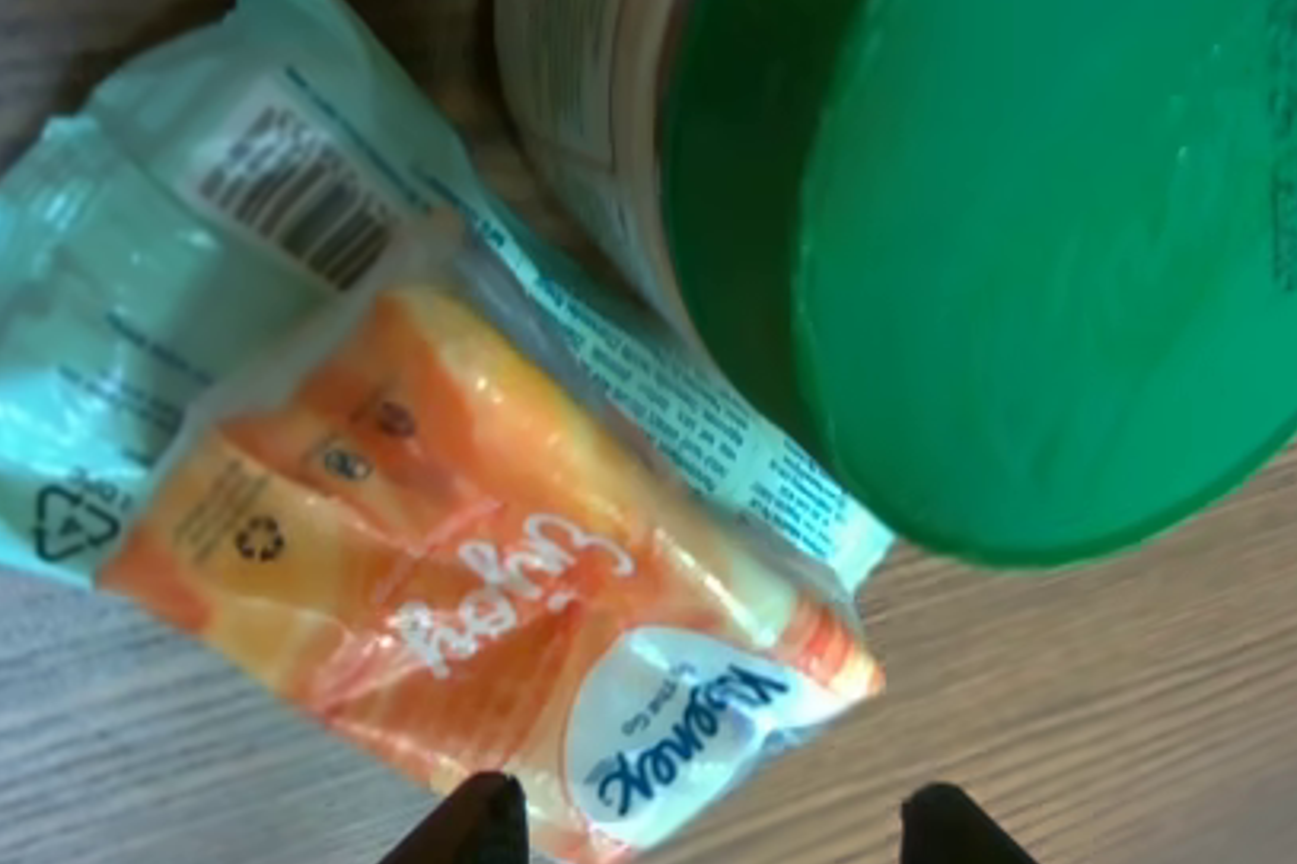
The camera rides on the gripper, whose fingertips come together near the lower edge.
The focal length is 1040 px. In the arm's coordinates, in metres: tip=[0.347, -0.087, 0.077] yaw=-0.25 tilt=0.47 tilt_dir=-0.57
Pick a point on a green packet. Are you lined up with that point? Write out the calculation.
Green packet: at (199, 205)
Going straight down, the gripper lands at: (611, 634)
Gap right in the image ≈ -0.032 m
Gap up in the image ≈ 0.043 m
Image right, in the arm's axes = (cos(yaw), sin(yaw)) = (cos(-0.25), sin(-0.25)) = (0.969, -0.247)
Image up, in the arm's axes = (-sin(yaw), cos(yaw)) = (0.247, 0.969)
Move = gap right × image right + gap up × image up = -0.032 × (0.969, -0.247) + 0.043 × (0.247, 0.969) = (-0.020, 0.050) m
Goal = tip + move = (0.347, -0.087) + (-0.020, 0.050) = (0.327, -0.037) m
Length of the move = √((-0.020)² + 0.050²) = 0.054 m
Lined up (within 0.02 m)? 0.054 ≥ 0.02, so no
